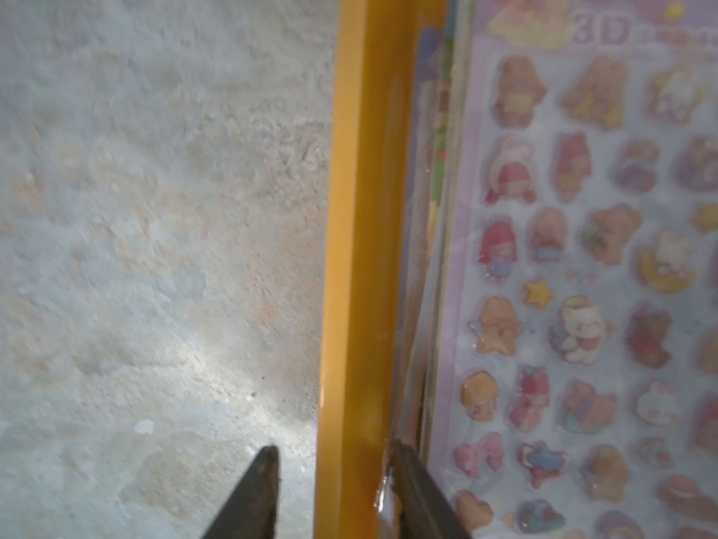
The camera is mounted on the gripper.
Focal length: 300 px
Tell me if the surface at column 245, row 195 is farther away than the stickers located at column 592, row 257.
yes

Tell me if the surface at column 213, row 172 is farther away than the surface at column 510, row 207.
yes

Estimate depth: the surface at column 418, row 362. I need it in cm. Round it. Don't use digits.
twelve centimetres

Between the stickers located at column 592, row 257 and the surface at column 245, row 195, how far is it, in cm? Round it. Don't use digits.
thirteen centimetres

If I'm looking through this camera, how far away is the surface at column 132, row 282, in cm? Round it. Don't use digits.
thirteen centimetres

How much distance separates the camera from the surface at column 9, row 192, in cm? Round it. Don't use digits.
twelve centimetres

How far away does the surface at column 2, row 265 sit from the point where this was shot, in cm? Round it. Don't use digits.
twelve centimetres

